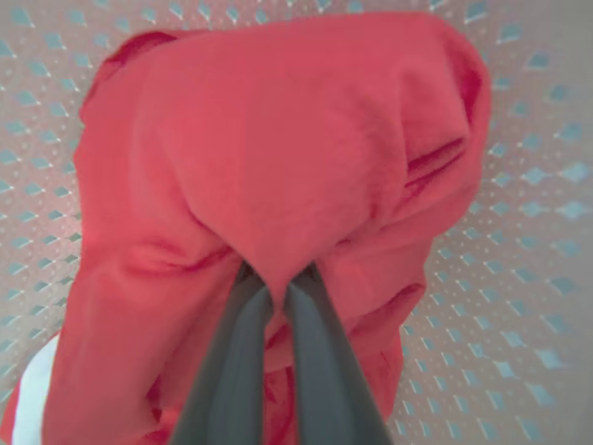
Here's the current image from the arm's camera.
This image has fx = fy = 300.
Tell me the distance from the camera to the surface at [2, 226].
13.2cm

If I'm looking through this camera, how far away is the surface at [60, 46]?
12.4cm

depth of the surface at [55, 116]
13.9cm

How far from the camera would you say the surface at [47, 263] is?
16.0cm

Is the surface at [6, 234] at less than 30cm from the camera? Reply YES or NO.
YES

